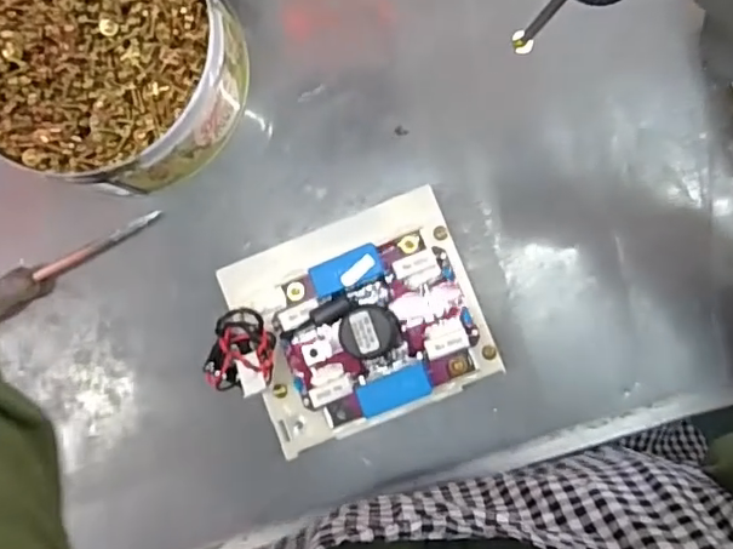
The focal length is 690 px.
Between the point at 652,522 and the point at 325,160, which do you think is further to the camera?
the point at 325,160

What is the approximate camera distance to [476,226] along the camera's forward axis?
0.40 m

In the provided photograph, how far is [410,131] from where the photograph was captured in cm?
41.0

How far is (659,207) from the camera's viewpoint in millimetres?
390

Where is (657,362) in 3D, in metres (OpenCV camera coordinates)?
(0.168, 0.051, 0.387)

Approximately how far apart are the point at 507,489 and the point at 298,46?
28.0 centimetres

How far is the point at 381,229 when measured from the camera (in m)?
0.38

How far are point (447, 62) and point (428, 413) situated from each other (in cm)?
20.7

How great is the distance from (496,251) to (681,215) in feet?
0.36

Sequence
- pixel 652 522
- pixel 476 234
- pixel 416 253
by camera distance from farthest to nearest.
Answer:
pixel 476 234, pixel 416 253, pixel 652 522

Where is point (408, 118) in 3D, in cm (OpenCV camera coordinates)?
(2.6, -9.3, 40.9)

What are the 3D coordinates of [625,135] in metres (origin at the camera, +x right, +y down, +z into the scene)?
(0.151, -0.081, 0.390)

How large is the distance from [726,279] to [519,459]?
15.9 centimetres

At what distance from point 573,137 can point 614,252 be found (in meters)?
0.07

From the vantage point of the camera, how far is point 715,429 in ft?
1.76

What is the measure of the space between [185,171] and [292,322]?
0.12 meters

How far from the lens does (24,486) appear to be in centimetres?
23.5

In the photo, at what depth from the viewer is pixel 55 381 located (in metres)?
0.43

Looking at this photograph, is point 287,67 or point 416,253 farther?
point 287,67

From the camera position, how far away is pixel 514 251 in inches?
15.69

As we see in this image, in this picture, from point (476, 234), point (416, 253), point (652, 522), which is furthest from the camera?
point (476, 234)

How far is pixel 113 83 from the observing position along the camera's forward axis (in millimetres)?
394
